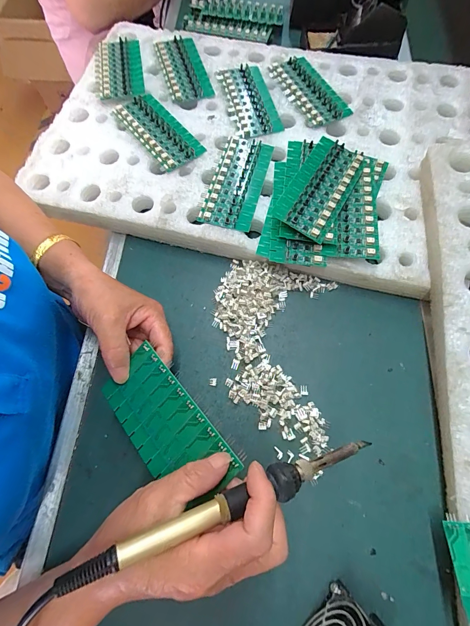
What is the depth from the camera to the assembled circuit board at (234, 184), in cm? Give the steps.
Edge pixels: (251, 139), (224, 228)
Physical size parallel to the image plane ≈ 11.5 cm
Size in the image = √((251 - 224)² + (228 - 139)²) = 93 px
Focal length ≈ 320 px
Depth = focal length × physical size / size in the image = 320 × 11.5 / 93 = 39.6 cm
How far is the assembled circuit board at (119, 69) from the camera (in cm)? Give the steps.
Edge pixels: (120, 36), (120, 101)
Physical size parallel to the image plane ≈ 9.5 cm
Size in the image = 101 - 36 = 65 px
Depth = focal length × physical size / size in the image = 320 × 9.5 / 65 = 46.8 cm
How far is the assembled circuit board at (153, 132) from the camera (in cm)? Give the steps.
Edge pixels: (130, 100), (187, 163)
Physical size parallel to the image plane ≈ 11.4 cm
Size in the image = √((187 - 130)² + (163 - 100)²) = 85 px
Depth = focal length × physical size / size in the image = 320 × 11.4 / 85 = 42.9 cm
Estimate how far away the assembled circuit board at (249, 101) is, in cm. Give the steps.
Edge pixels: (234, 68), (262, 136)
Physical size parallel to the image plane ≈ 10.3 cm
Size in the image = √((262 - 234)² + (136 - 68)²) = 74 px
Depth = focal length × physical size / size in the image = 320 × 10.3 / 74 = 44.5 cm
